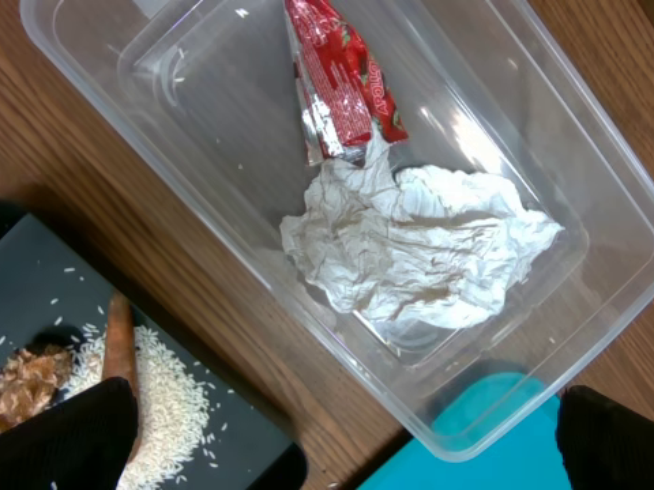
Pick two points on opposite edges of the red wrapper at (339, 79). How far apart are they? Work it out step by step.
Real size ≈ 5.3 cm
Opposite edges: (298, 86), (381, 73)
Apparent size = √((381 − 298)² + (86 − 73)²) = 84 px
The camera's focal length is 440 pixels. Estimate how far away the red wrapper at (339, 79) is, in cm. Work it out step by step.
Depth = focal length × real size ÷ apparent size = 440 × 5.3 ÷ 84 = 27.8 cm
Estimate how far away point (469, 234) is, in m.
0.302
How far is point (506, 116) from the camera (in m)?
0.322
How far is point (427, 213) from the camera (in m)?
0.306
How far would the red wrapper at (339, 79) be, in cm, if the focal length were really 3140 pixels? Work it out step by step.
Depth = focal length × real size ÷ apparent size = 3140 × 5.3 ÷ 84 = 198.1 cm
